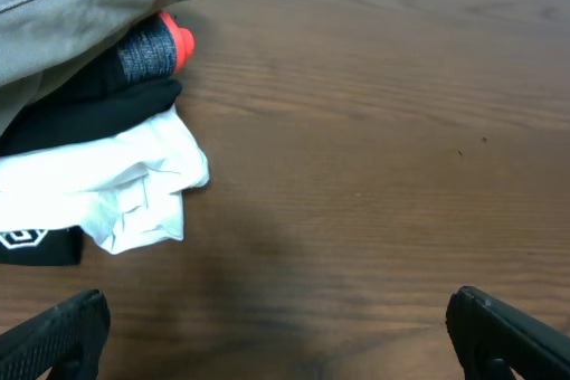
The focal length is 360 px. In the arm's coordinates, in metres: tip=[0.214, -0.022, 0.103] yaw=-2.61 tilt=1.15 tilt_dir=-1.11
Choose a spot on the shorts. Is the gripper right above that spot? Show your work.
Shorts: pixel (10, 22)
Going straight down, the gripper lands: below the picture
Offset right in the picture ~ -0.101 m
Offset up in the picture ~ 0.092 m
Picture right, in the arm's axes = (cos(yaw), sin(yaw)) = (cos(-2.61), sin(-2.61)) = (-0.862, -0.507)
Picture up, in the arm's axes = (-sin(yaw), cos(yaw)) = (0.507, -0.862)
Move = offset right * picture right + offset up * picture up = -0.101 * (-0.862, -0.507) + 0.092 * (0.507, -0.862) = (0.134, -0.028) m
New position = tip + move = (0.214, -0.022) + (0.134, -0.028) = (0.348, -0.050) m
Distance to move = sqrt(0.134**2 + (-0.028)**2) = 0.137 m
Lined up (within 0.02 m)? 0.137 >= 0.02, so no
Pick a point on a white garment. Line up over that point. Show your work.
White garment: pixel (132, 184)
Going straight down, the gripper lands: below the picture
Offset right in the picture ~ -0.073 m
Offset up in the picture ~ 0.096 m
Picture right, in the arm's axes = (cos(yaw), sin(yaw)) = (cos(-2.61), sin(-2.61)) = (-0.862, -0.507)
Picture up, in the arm's axes = (-sin(yaw), cos(yaw)) = (0.507, -0.862)
Move = offset right * picture right + offset up * picture up = -0.073 * (-0.862, -0.507) + 0.096 * (0.507, -0.862) = (0.112, -0.046) m
New position = tip + move = (0.214, -0.022) + (0.112, -0.046) = (0.326, -0.068) m
Distance to move = sqrt(0.112**2 + (-0.046)**2) = 0.121 m
Lined up before moving (within 0.02 m)? 0.121 >= 0.02, so no
